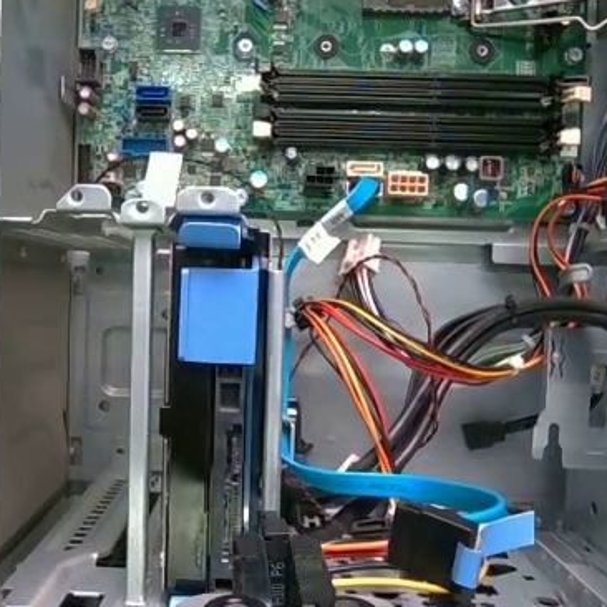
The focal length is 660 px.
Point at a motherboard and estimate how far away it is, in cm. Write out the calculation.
Location: (292, 45)
Edges: (82, 59), (584, 62)
Span in pixels = √((584 - 82)² + (62 - 59)²) = 502 px
Physical span ≈ 24.0 cm
Distance = focal length × physical span / span in pixels = 660 × 24.0 / 502 = 31.6 cm
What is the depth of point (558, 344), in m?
0.275
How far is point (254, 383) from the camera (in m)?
0.189
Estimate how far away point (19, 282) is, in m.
0.257
